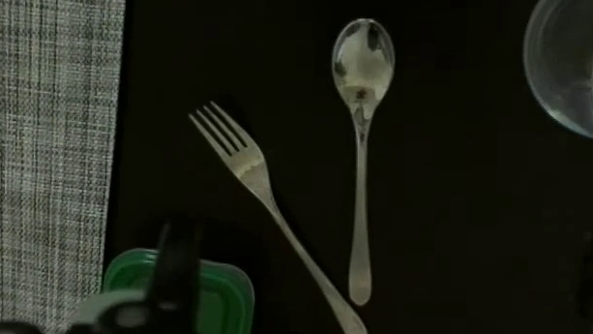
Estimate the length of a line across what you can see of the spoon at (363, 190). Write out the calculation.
Actual size ~ 17.2 cm
Edge pixels: (363, 18), (363, 304)
Apparent size = 304 - 18 = 286 px
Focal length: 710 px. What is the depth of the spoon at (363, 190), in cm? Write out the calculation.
Distance from the camera = focal length * actual size / apparent size = 710 * 17.2 / 286 = 42.7 cm
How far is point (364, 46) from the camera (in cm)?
38.8
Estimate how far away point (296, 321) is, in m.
0.449
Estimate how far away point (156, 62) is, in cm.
41.2
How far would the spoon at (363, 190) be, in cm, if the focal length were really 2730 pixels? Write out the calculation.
Distance from the camera = focal length * actual size / apparent size = 2730 * 17.2 / 286 = 164.2 cm
